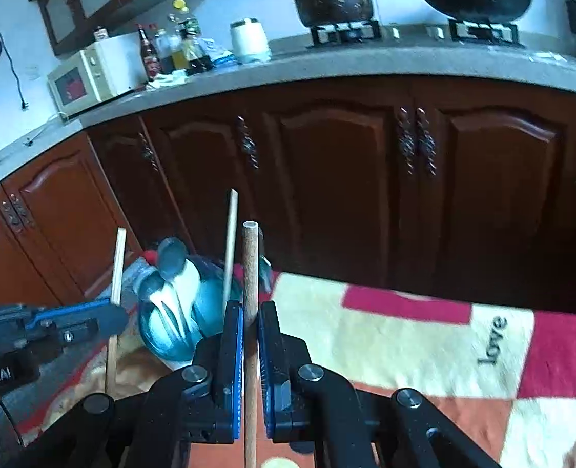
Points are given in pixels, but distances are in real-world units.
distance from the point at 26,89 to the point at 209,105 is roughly 127 centimeters
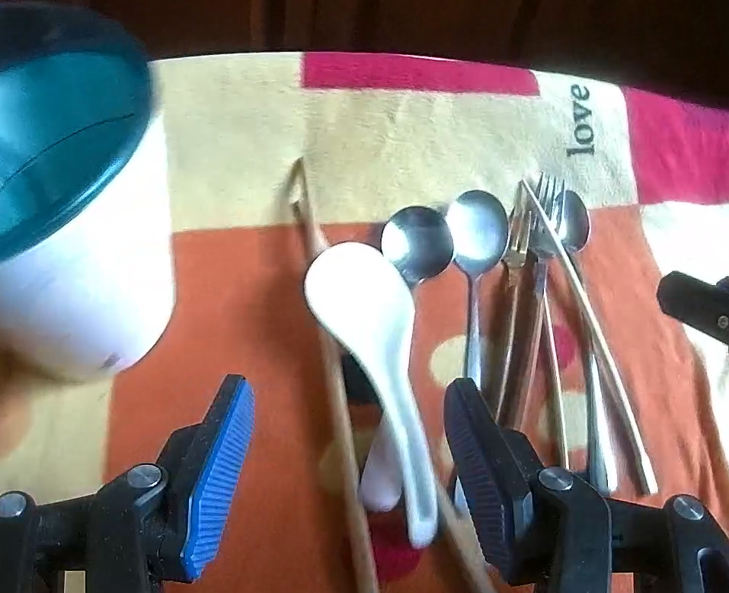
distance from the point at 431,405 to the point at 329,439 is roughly 5 centimeters
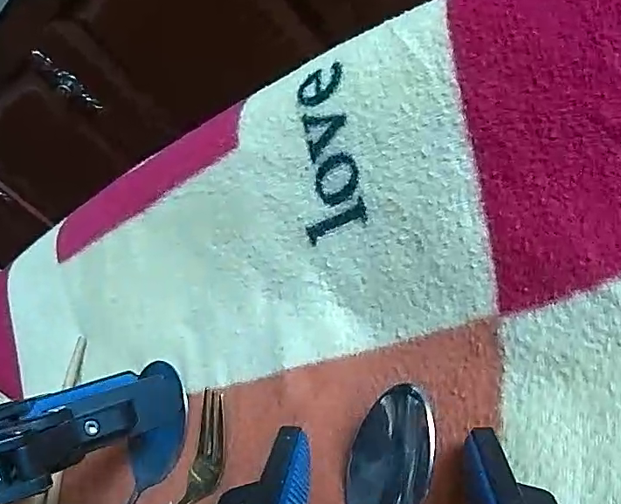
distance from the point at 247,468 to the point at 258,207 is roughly 9 centimeters
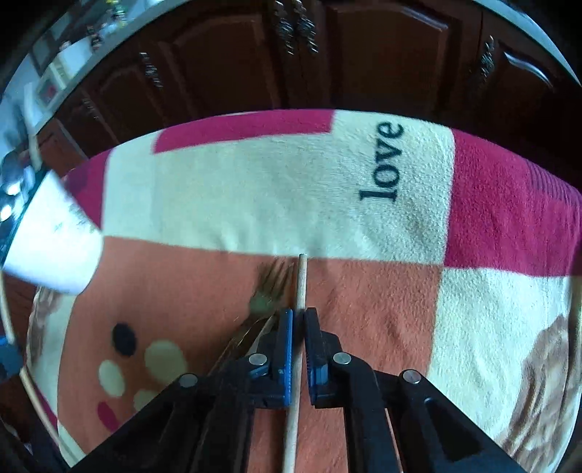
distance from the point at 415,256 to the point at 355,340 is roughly 6 centimeters
